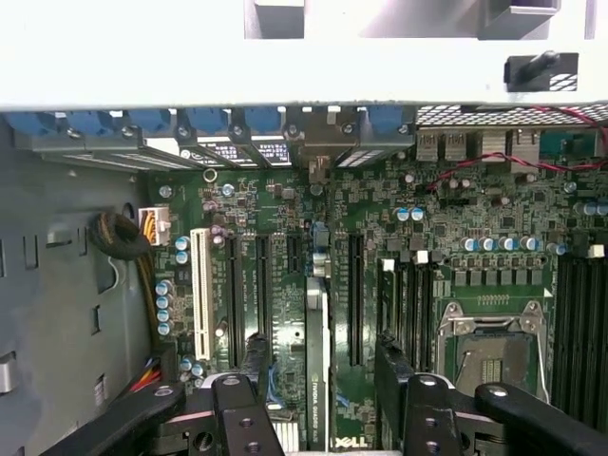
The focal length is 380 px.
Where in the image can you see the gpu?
[315, 366]

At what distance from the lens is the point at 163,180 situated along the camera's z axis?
0.247 m

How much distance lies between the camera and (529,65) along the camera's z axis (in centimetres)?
9.6

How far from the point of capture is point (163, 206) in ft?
0.813

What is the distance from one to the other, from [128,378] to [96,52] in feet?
0.650

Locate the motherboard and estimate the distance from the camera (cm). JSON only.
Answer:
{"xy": [381, 238], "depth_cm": 25.1}

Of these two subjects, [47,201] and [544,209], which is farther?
[544,209]

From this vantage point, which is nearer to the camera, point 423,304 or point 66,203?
point 66,203

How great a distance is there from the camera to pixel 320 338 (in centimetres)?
18.5

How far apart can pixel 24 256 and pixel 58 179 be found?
0.127 ft

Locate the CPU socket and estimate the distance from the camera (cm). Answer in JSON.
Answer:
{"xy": [489, 348], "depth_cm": 25.6}

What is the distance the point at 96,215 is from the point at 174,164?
49mm

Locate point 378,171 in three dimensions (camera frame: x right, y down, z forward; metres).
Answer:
(0.050, -0.040, 0.248)

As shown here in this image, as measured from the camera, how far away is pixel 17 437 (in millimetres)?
142

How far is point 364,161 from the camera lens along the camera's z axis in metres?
0.214

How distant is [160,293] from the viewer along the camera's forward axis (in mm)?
245

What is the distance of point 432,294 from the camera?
249 millimetres

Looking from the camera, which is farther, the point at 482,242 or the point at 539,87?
the point at 482,242

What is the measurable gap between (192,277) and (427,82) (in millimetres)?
187

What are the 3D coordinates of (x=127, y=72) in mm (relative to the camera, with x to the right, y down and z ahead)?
(-46, -41, 96)
